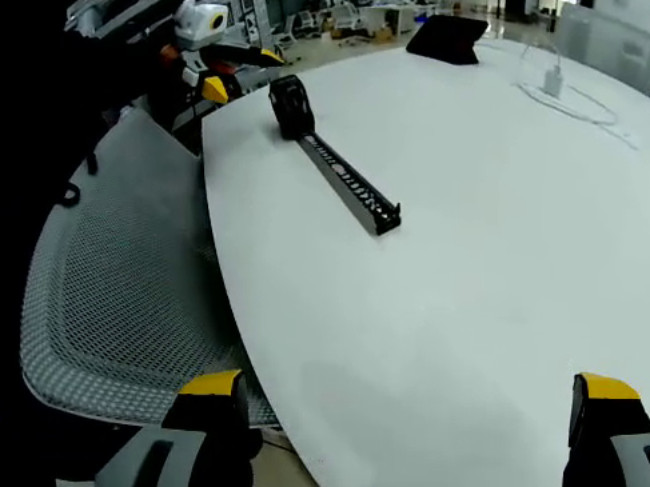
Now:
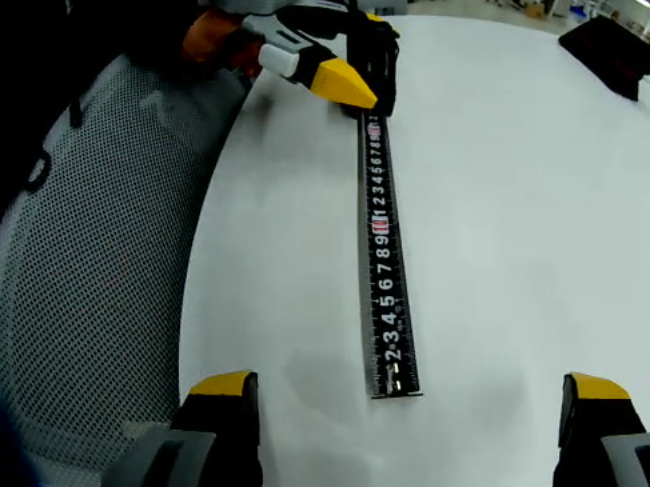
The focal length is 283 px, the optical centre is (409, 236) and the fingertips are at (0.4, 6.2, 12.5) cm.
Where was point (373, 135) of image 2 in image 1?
[312, 142]
